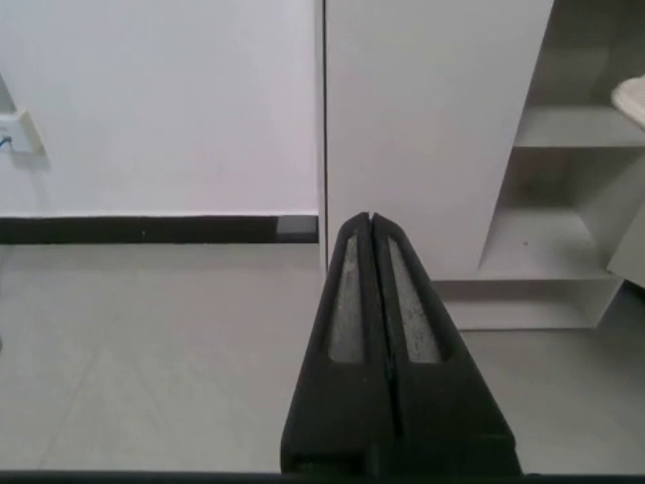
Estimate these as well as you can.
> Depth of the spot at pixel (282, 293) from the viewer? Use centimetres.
77.9
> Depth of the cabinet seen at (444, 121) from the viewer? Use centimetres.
48.9
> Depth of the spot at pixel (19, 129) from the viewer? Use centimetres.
71.8
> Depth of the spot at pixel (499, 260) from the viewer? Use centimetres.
66.6
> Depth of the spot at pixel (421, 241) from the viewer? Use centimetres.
59.4
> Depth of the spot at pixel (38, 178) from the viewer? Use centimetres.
79.3
